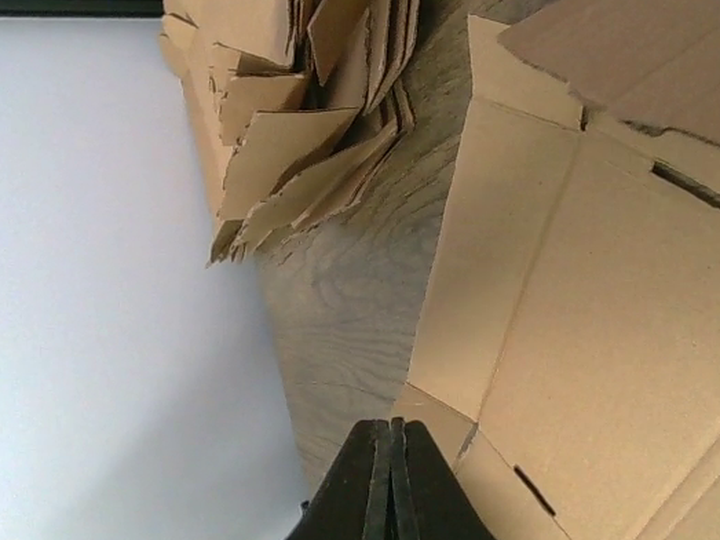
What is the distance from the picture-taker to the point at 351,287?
0.439 m

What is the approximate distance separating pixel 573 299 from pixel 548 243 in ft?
0.085

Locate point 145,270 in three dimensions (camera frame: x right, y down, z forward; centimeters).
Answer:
(-28.2, 0.1, 71.5)

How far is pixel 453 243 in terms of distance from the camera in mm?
265

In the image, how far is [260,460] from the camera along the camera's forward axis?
2.447 ft

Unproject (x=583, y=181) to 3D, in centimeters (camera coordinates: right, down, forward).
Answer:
(8.6, -3.4, 20.3)

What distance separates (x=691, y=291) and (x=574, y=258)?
0.159 ft

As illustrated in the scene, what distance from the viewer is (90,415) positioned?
67.0cm

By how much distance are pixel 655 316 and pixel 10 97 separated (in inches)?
29.99

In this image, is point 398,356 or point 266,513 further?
point 266,513

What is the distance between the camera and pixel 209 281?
746 mm

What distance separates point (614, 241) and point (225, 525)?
684 mm

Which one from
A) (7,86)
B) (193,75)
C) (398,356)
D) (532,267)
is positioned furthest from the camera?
(7,86)

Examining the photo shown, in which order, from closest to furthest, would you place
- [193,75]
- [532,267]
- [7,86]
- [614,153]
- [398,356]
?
[614,153]
[532,267]
[398,356]
[193,75]
[7,86]

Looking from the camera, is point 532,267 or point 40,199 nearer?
point 532,267

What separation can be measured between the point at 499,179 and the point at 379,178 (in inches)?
5.42

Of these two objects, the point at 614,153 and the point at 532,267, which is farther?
the point at 532,267

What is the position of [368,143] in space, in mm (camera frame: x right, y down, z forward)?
(5, -73, 310)

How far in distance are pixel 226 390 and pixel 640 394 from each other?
620mm

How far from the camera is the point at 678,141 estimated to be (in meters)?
0.167

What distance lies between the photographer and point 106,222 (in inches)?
27.67

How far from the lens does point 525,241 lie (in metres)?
0.234

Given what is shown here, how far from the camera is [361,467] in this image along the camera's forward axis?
0.246 ft
